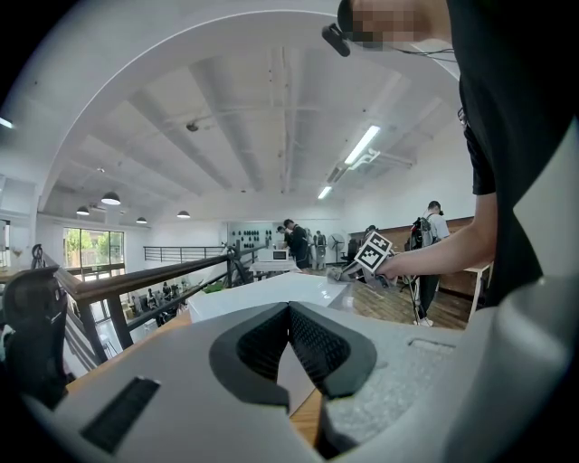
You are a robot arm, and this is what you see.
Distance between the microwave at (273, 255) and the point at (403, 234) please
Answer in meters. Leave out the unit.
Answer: 3.35
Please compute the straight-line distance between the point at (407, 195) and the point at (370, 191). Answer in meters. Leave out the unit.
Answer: 1.60
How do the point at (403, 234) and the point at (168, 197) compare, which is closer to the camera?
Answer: point at (403, 234)
